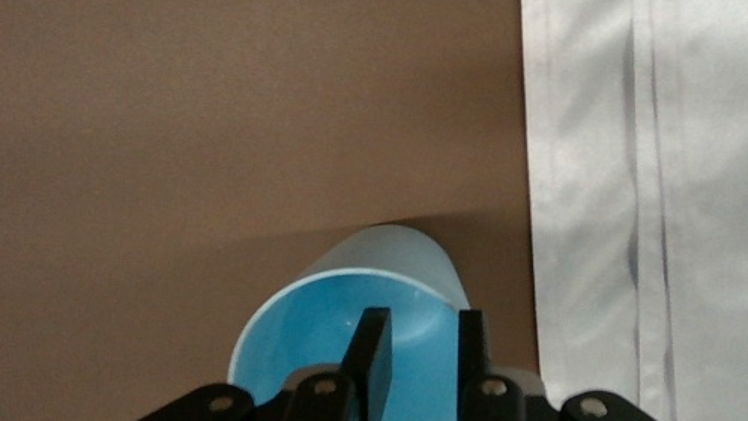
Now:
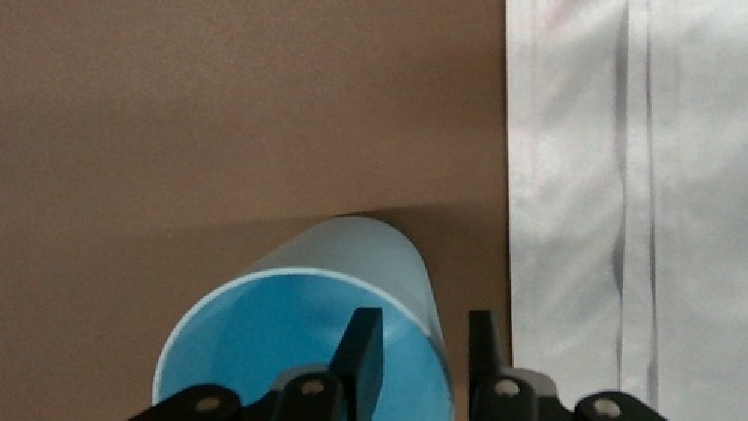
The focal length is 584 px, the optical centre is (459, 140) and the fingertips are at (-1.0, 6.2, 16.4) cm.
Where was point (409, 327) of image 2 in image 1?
[441, 325]
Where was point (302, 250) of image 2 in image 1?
[343, 258]
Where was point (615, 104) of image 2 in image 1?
[624, 113]
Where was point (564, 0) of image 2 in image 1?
[574, 21]
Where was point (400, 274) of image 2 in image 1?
[433, 277]
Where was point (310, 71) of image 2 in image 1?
[345, 93]
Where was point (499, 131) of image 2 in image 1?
[520, 141]
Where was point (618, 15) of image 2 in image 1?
[624, 33]
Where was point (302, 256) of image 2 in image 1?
[343, 263]
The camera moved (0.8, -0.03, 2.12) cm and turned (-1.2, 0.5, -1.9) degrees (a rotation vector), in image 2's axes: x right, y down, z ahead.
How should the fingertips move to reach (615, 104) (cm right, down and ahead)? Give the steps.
Match in image 1: (624, 113)
Lens distortion: small
With the camera's turn undone = (624, 113) rotated by (1.2, -0.5, 1.9) degrees = (620, 106)
Disparity in x = 620 - 615 = 5 px, too small to triangulate
Estimated depth ≈ 21.8 cm
Right of the camera = (x - centre x) * depth / focal length = (615 - 459) * 21.8 / 584 = 5.8 cm
Down from the camera = (y - centre y) * depth / focal length = (104 - 140) * 21.8 / 584 = -1.3 cm
Offset = (right, down, depth) - fingertips = (5.8, -1.3, 21.8) - (-1.0, 6.2, 16.4) = (6.8, -7.5, 5.4) cm
Would closing now pinch that exact spot? no
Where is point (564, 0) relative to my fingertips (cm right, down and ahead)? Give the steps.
Match in image 1: (574, 21)
Lens distortion: small
With the camera's turn undone = (574, 21) rotated by (1.2, -0.5, 1.9) degrees = (573, 12)
Disparity in y = 12 - 0 = 12 px
Pixels from centre = 12 - 140 = -128 px
Depth = (focal length * move down - pixels from centre * move ahead) / disparity = (584 * (-0.03) - (-128) * 2.12) / 12 = (-17.52 - (-271.36)) / 12 = 253.84 / 12 = 21.2 cm
Right of the camera = (x - centre x) * depth / focal length = (564 - 459) * 21.2 / 584 = 3.8 cm
Down from the camera = (y - centre y) * depth / focal length = (0 - 140) * 21.2 / 584 = -5.1 cm
Offset = (right, down, depth) - fingertips = (3.8, -5.1, 21.2) - (-1.0, 6.2, 16.4) = (4.8, -11.3, 4.8) cm
Would closing now pinch that exact spot? no
